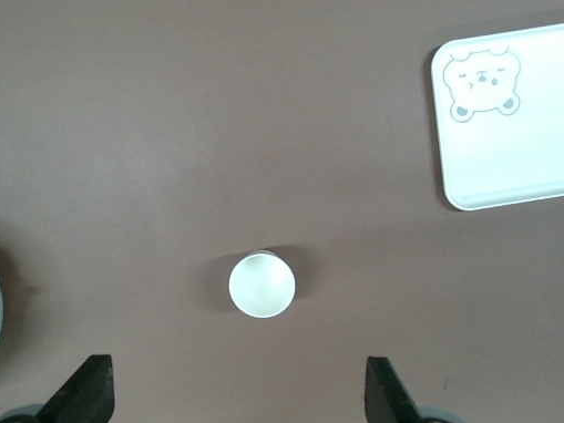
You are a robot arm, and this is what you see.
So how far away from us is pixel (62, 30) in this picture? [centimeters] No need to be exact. 54 centimeters
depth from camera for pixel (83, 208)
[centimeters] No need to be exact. 57 centimeters
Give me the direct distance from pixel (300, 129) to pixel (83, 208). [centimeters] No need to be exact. 31 centimeters
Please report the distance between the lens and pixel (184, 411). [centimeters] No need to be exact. 60 centimeters
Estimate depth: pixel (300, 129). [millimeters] 570 millimeters
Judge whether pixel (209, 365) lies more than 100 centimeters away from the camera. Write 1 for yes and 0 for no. 0
